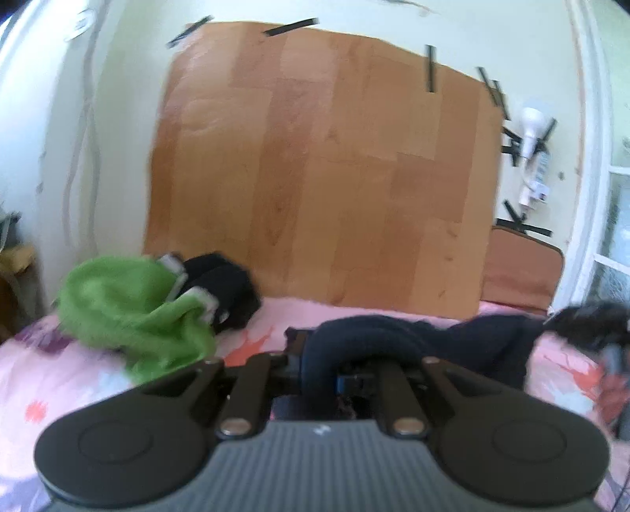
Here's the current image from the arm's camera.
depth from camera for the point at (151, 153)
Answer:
roughly 489 millimetres
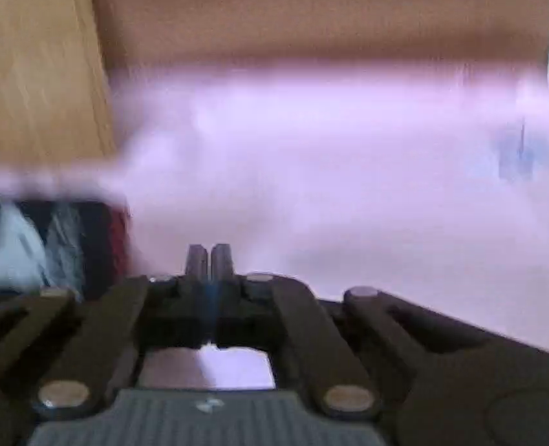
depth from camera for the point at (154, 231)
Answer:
roughly 256 millimetres
